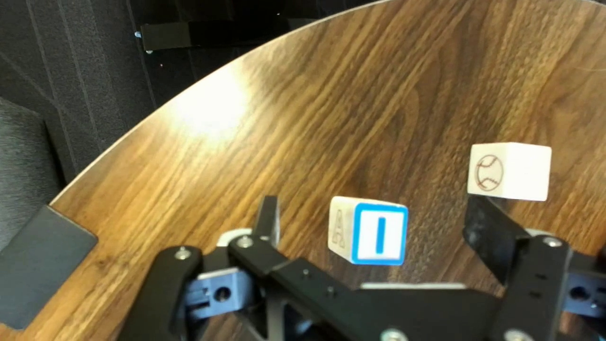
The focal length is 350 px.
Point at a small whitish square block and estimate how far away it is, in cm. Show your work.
Location: (510, 165)
Edge pixels: (506, 197), (511, 142)
Size in the image = √((511 − 506)² + (197 − 142)²) = 55 px
Physical size ≈ 3.0 cm
Distance = focal length × physical size / size in the image = 350 × 3.0 / 55 = 19.1 cm
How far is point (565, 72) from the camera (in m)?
0.24
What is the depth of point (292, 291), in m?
0.09
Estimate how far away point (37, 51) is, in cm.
103.7
